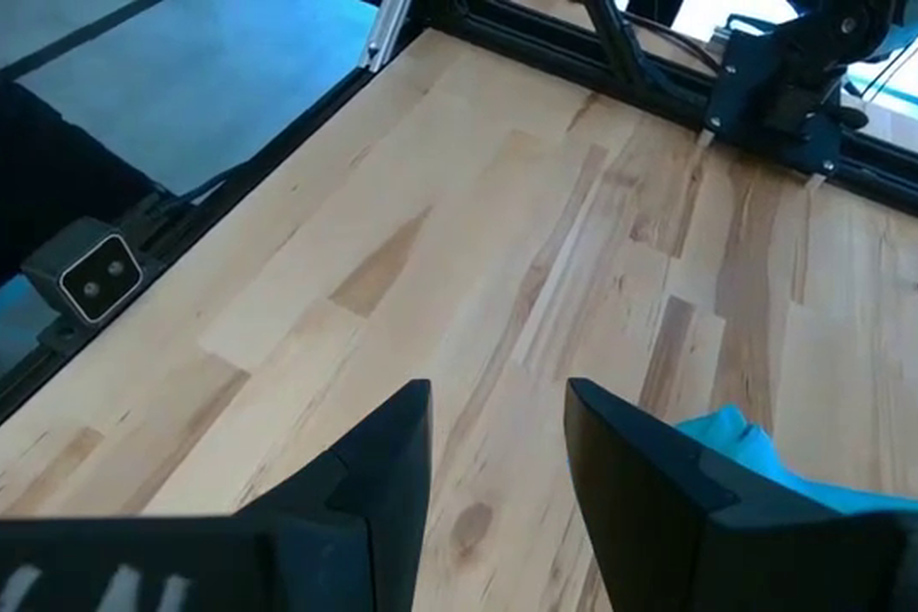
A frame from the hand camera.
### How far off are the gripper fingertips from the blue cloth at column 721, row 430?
About 272 millimeters straight-line.

